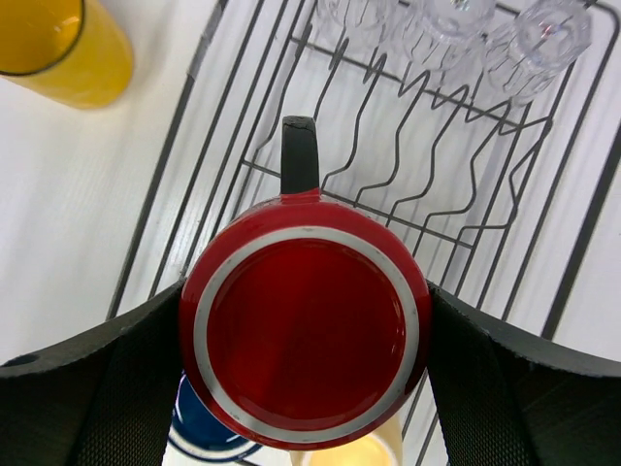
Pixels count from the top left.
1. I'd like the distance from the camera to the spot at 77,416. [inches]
About 2.8 in from the camera.
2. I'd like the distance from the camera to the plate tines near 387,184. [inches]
About 13.0 in from the camera.
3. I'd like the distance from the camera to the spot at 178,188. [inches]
About 13.0 in from the camera.
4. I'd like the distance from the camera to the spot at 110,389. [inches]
About 3.2 in from the camera.
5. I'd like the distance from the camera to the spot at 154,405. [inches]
About 4.2 in from the camera.
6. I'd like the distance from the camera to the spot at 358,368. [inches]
About 4.6 in from the camera.
